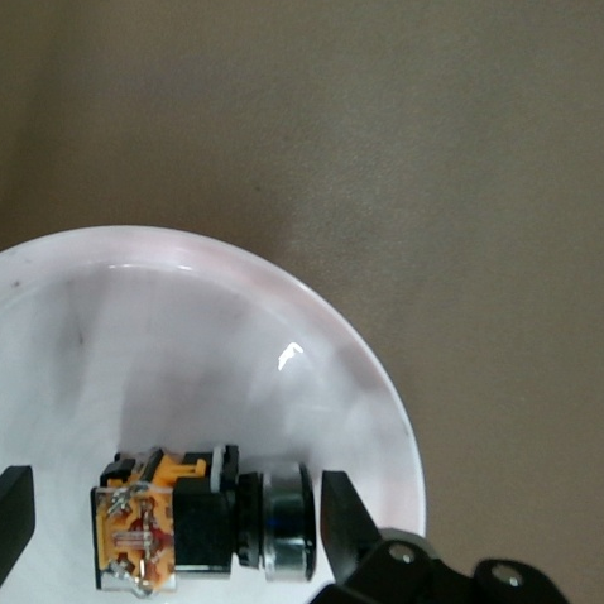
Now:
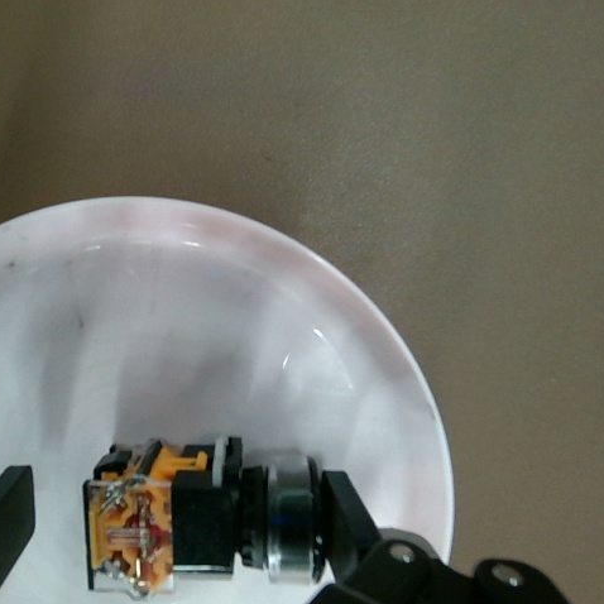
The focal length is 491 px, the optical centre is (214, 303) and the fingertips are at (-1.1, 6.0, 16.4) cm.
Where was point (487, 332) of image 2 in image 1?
[461, 353]
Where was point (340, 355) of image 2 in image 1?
[324, 375]
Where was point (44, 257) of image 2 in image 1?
[48, 277]
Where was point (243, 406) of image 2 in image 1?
[237, 417]
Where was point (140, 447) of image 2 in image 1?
[143, 456]
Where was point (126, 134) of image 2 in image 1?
[126, 164]
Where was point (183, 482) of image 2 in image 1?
[184, 488]
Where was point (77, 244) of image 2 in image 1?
[79, 267]
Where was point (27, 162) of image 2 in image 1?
[32, 188]
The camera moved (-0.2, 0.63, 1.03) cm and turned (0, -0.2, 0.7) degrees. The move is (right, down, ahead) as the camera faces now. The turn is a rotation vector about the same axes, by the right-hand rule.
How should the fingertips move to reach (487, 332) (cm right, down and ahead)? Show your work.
In image 1: (461, 353)
Lens distortion: small
With the camera's turn undone = (461, 353) rotated by (0, 0.2, -0.7) degrees = (464, 350)
Shift in x = 464 - 487 = -23 px
Pixels from centre = 464 - 214 = 250 px
Depth = (focal length * move right - pixels from centre * move ahead) / shift = (491 * (-0.2) - 250 * 1.03) / (-23) = (-98.2 - 257.5) / (-23) = -355.7 / (-23) = 15.5 cm
Right of the camera = (x - centre x) * depth / focal length = (487 - 214) * 15.5 / 491 = 8.6 cm
Down from the camera = (y - centre y) * depth / focal length = (332 - 303) * 15.5 / 491 = 0.9 cm
From the fingertips = (right, down, depth) - fingertips = (8.6, 0.9, 15.5) - (-1.1, 6.0, 16.4) = (9.7, -5.1, -0.9) cm
If I closed now, would that point be between the fingertips? no
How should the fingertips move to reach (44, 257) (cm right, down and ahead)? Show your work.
In image 1: (48, 277)
Lens distortion: small
With the camera's turn undone = (48, 277) rotated by (0, 0.2, -0.7) degrees = (50, 279)
Shift in y = 279 - 257 = 22 px
Pixels from centre = 279 - 303 = -24 px
Depth = (focal length * move down - pixels from centre * move ahead) / shift = (491 * 0.63 - (-24) * 1.03) / 22 = (309.33 - (-24.72)) / 22 = 334.05 / 22 = 15.2 cm
Right of the camera = (x - centre x) * depth / focal length = (44 - 214) * 15.2 / 491 = -5.3 cm
Down from the camera = (y - centre y) * depth / focal length = (257 - 303) * 15.2 / 491 = -1.4 cm
From the fingertips = (right, down, depth) - fingertips = (-5.3, -1.4, 15.2) - (-1.1, 6.0, 16.4) = (-4.2, -7.4, -1.2) cm
If I closed now, would that point be between the fingertips? no
